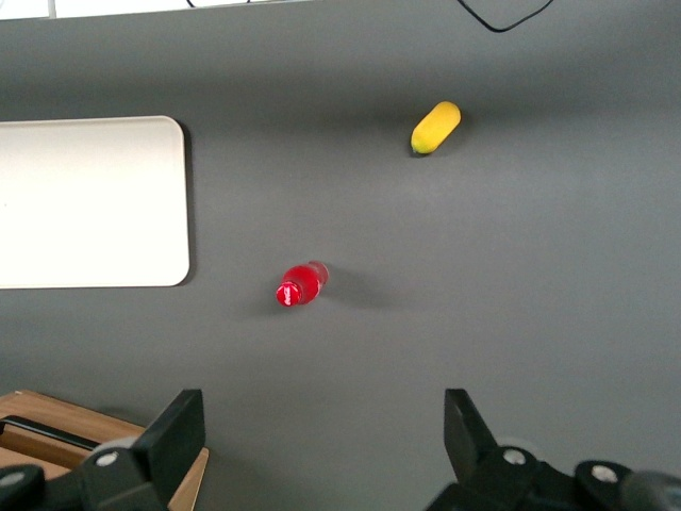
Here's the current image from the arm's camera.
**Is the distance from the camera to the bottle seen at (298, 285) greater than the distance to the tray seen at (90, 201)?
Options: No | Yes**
No

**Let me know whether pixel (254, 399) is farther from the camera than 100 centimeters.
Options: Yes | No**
No

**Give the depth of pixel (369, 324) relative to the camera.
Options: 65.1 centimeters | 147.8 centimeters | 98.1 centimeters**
65.1 centimeters

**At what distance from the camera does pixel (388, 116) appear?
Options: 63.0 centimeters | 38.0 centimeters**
63.0 centimeters

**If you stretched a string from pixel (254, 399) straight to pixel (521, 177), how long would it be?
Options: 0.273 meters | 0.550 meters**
0.550 meters

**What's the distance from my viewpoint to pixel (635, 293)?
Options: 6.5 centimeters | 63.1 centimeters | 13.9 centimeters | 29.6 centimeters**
63.1 centimeters

